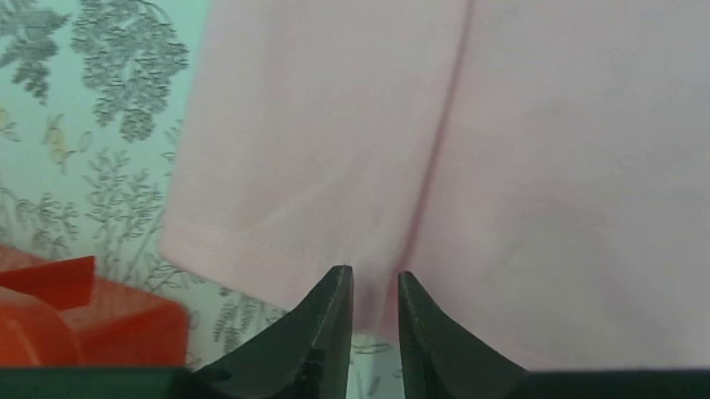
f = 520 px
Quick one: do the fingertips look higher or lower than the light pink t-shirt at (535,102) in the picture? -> lower
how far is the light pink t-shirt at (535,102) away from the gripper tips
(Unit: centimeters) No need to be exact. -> 7 centimeters
